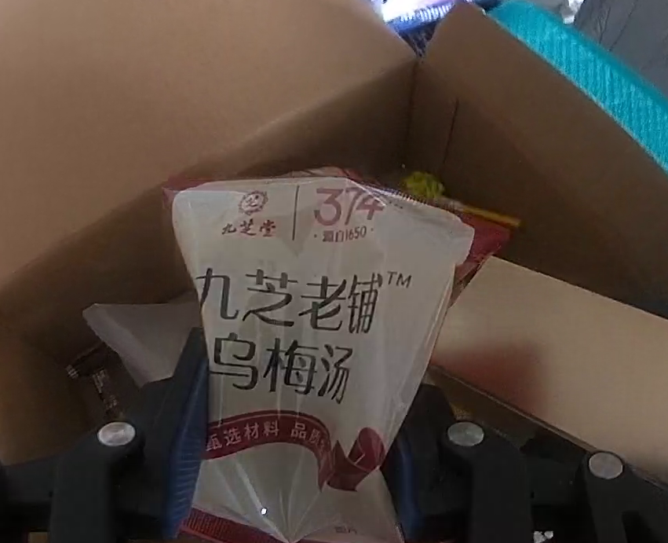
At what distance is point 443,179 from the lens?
9.88 inches

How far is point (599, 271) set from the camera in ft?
0.586

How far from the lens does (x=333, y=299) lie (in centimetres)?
9.7

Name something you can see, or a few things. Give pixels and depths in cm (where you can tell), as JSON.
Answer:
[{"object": "gold carton", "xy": [586, 361]}, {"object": "open cardboard box", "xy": [162, 63], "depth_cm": 19.6}]

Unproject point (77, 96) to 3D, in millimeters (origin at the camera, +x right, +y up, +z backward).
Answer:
(-119, 80, -190)

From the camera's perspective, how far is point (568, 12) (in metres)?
1.139

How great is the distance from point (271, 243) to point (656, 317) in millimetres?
105

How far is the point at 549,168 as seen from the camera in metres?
0.178

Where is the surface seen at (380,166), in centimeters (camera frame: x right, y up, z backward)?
(2.6, 5.7, -26.0)

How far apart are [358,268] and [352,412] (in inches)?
1.12

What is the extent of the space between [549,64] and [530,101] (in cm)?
1.8

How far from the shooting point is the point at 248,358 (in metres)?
0.098

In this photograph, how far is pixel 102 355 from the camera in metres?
0.219

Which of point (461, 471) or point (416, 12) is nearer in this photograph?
point (461, 471)

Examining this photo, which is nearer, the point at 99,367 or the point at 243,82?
the point at 243,82

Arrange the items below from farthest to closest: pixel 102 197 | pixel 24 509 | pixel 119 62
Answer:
1. pixel 119 62
2. pixel 102 197
3. pixel 24 509

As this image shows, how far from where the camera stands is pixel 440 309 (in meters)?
0.090

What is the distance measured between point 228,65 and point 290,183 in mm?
116
